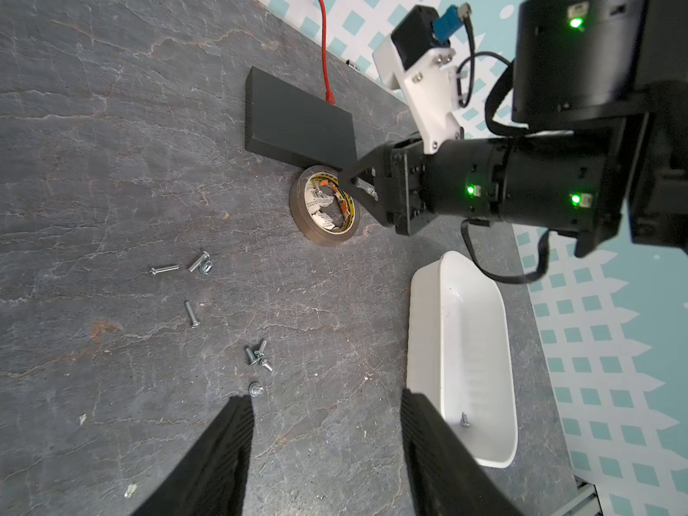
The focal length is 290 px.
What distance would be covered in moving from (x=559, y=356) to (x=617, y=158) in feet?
2.30

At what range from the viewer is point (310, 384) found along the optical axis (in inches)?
12.03

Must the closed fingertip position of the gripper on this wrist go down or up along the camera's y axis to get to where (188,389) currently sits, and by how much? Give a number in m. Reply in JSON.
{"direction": "down", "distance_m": 0.056}

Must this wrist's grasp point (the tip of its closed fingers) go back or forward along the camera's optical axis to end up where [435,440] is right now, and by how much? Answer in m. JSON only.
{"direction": "back", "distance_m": 0.022}

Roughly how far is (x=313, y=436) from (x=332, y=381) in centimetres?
5.3

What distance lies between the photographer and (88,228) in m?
0.22

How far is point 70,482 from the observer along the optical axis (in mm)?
180

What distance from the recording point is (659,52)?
13.1 centimetres

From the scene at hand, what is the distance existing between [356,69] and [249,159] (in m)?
0.34

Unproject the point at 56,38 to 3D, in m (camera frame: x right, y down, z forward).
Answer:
(-0.263, -0.188, 0.237)

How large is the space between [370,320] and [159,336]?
241mm

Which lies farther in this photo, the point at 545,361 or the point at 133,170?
the point at 545,361

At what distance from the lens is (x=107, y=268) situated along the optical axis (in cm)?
22.1

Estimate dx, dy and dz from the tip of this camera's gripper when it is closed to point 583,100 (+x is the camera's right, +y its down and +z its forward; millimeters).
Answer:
(124, -120, 51)

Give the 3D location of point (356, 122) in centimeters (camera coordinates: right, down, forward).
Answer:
(2.0, -21.5, 48.3)

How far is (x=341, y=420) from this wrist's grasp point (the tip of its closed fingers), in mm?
250

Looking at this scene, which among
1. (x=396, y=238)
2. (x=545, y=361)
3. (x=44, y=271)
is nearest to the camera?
(x=44, y=271)

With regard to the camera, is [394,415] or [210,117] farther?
[394,415]

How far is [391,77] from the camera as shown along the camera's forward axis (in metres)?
0.23

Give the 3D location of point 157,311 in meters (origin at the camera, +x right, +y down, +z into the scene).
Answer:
(-0.160, 0.042, 0.235)

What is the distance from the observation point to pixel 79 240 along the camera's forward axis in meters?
0.21

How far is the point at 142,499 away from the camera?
20.1 centimetres

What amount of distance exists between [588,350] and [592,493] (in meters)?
0.26

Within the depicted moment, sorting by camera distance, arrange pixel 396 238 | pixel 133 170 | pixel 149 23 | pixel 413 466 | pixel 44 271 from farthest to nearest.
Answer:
pixel 396 238 → pixel 149 23 → pixel 133 170 → pixel 44 271 → pixel 413 466

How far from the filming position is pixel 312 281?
0.34m

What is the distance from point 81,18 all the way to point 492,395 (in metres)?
0.65

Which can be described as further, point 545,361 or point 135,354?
point 545,361
